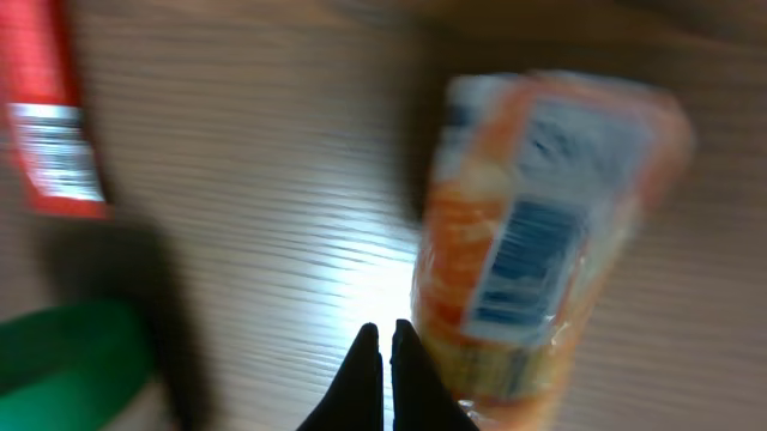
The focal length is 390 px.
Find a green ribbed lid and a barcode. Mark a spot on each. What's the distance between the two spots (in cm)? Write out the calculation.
Green ribbed lid: at (76, 353), depth ≈ 11.8 cm
Barcode: at (56, 153), depth ≈ 12.8 cm
Offset in the image plane ≈ 6.5 cm
Depth offset = 12.8 − 11.8 = 1.0 cm
Straight-line distance = √(offset in the image plane² + depth offset²) = √(6.5² + 1.0²) = 6.6 cm
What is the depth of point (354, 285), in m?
0.14
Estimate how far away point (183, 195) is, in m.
0.14
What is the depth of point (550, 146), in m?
0.09
